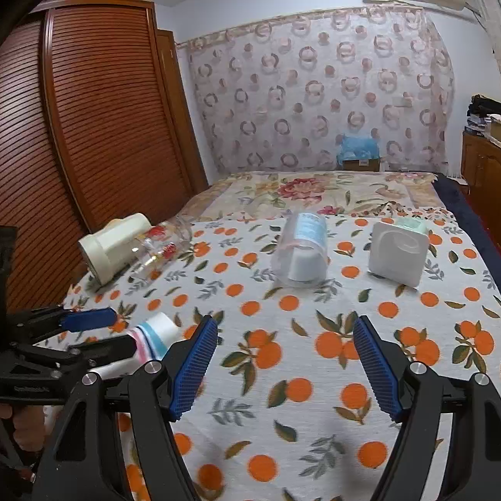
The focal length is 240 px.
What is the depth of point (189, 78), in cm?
167.1
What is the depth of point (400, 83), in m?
1.354
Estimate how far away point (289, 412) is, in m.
0.153
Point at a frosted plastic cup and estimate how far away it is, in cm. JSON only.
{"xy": [300, 256], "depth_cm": 24.1}
